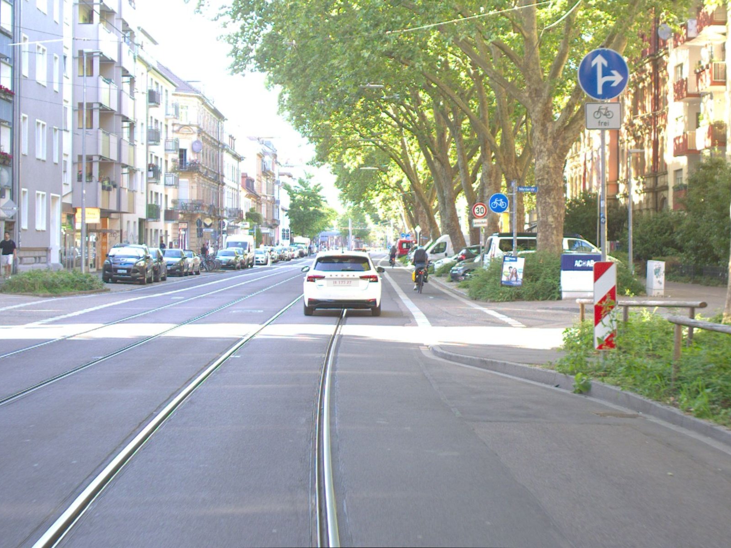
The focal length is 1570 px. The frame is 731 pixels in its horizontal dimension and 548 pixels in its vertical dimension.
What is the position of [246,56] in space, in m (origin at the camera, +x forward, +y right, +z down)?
(59.47, -4.52, -8.22)

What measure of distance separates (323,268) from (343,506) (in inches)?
963

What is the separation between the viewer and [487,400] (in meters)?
16.1

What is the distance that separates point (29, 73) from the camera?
69122mm

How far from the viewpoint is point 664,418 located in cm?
1522

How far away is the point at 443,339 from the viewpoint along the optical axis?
1045 inches

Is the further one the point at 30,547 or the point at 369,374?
the point at 369,374

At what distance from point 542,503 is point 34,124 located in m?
62.6

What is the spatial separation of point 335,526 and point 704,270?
182ft

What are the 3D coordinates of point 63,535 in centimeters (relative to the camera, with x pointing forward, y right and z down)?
(845, -163, 140)

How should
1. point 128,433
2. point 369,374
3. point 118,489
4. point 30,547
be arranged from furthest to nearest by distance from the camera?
1. point 369,374
2. point 128,433
3. point 118,489
4. point 30,547

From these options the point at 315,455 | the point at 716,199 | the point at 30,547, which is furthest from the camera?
the point at 716,199

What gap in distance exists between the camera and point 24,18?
225 feet

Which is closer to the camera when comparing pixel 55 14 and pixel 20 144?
pixel 20 144

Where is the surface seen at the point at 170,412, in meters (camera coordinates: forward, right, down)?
(14.47, -1.80, 1.27)

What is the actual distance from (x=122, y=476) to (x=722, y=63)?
211 feet

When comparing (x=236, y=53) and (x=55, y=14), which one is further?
(x=55, y=14)

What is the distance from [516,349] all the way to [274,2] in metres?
25.3

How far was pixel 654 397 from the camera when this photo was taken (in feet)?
52.0

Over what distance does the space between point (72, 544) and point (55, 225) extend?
6791 centimetres

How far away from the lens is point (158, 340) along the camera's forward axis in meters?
24.8

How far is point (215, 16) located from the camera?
50.5 m

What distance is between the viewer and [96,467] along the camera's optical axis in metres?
10.8
